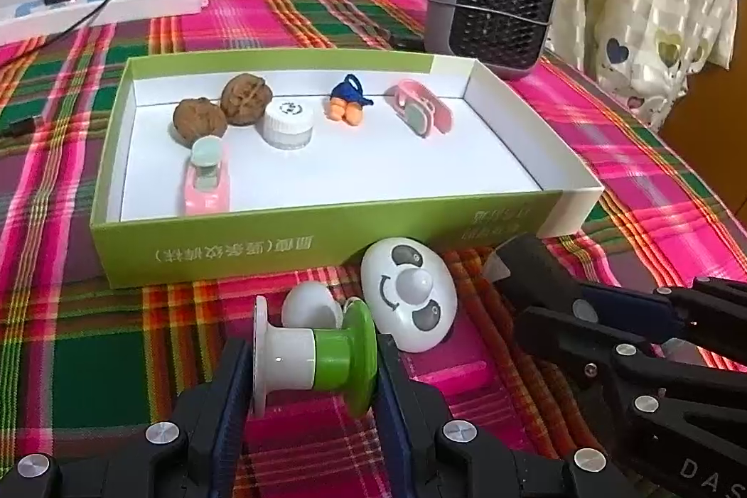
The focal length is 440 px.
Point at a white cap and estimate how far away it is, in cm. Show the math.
Position in the image: (286, 124)
Opposite edges: (264, 114), (311, 136)
Apparent size = √((311 − 264)² + (136 − 114)²) = 52 px
Actual size ≈ 2.8 cm
Depth = focal length × actual size ÷ apparent size = 440 × 2.8 ÷ 52 = 23.7 cm
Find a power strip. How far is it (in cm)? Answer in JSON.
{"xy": [148, 2], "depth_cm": 37.0}
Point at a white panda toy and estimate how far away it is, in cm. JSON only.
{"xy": [409, 295], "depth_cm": 15.3}
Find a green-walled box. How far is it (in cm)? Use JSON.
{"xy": [237, 252], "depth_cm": 16.2}
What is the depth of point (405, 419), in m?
0.082
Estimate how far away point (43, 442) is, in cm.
11.7
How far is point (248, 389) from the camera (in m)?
0.103
